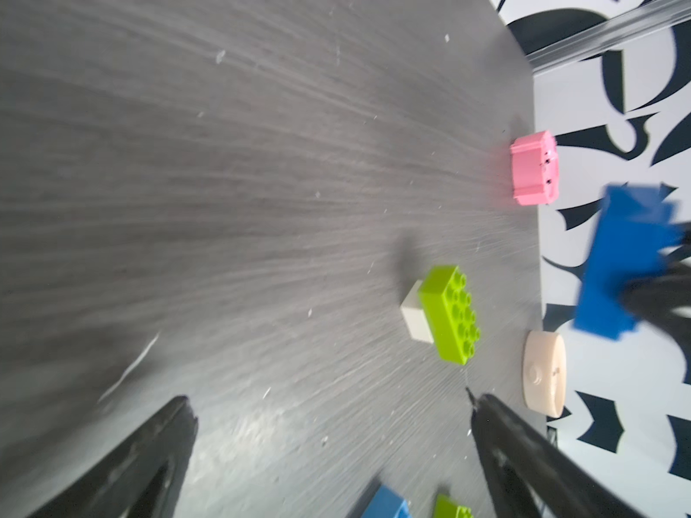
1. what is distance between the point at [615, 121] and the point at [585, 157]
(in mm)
68 mm
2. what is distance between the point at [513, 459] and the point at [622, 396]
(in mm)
719 mm
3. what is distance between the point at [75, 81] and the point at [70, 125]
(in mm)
14 mm
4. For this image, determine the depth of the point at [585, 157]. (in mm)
590 mm
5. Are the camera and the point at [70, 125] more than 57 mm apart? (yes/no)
yes
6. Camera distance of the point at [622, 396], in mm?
586 mm
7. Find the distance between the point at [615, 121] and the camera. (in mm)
559 mm
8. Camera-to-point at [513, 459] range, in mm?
80 mm
